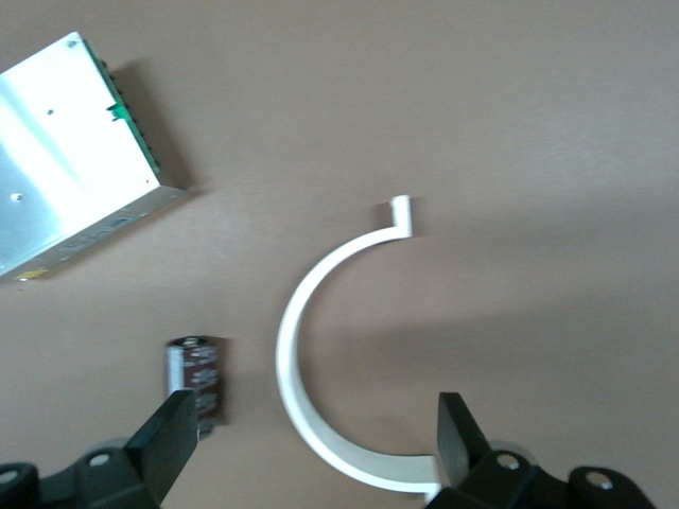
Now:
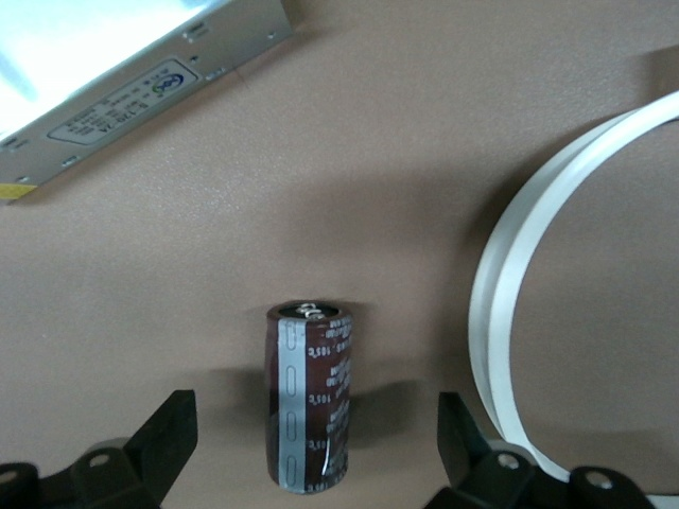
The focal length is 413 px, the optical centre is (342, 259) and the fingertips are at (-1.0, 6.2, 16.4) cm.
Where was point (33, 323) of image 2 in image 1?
[40, 347]
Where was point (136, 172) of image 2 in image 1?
[103, 263]
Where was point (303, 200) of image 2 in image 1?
[194, 280]
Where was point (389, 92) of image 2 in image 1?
[239, 221]
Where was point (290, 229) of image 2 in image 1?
[187, 296]
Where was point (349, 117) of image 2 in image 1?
[218, 233]
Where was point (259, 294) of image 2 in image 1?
[170, 332]
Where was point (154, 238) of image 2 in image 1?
[111, 299]
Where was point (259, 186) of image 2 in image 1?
[170, 271]
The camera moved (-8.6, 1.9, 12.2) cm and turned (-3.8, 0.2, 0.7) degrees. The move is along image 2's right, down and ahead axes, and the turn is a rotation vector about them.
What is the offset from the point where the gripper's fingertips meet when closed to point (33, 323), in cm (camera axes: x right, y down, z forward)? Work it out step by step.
In image 1: (40, 347)
Lens distortion: small
With the camera's turn undone = (40, 347) rotated by (3.8, -0.2, -0.7) degrees = (42, 323)
Parallax in x = 42 - 33 = 9 px, too small to triangulate
Depth ≈ 16.5 cm
Right of the camera ≈ -12.5 cm
Down from the camera ≈ 2.6 cm
From the fingertips = (right, down, depth) - fingertips = (-12.5, 2.6, 16.5) - (-1.0, 6.2, 16.4) = (-11.5, -3.6, 0.1) cm
Would the fingertips close on that exact spot? no
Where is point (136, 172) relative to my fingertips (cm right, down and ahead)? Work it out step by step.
In image 1: (103, 263)
Lens distortion: small
With the camera's turn undone = (103, 263) rotated by (3.8, -0.2, -0.7) degrees = (101, 239)
Parallax in y = 239 - 172 = 67 px
Pixels from centre = 239 - 259 = -20 px
Depth = (focal length * move down - pixels from centre * move ahead) / parallax = (413 * 1.9 - (-20) * 12.2) / 67 = (784.7 - (-244)) / 67 = 1028.7 / 67 = 15.4 cm
Right of the camera = (x - centre x) * depth / focal length = (136 - 342) * 15.4 / 413 = -7.7 cm
Down from the camera = (y - centre y) * depth / focal length = (172 - 259) * 15.4 / 413 = -3.2 cm
From the fingertips = (right, down, depth) - fingertips = (-7.7, -3.2, 15.4) - (-1.0, 6.2, 16.4) = (-6.7, -9.4, -1.0) cm
Would the fingertips close on that exact spot? no
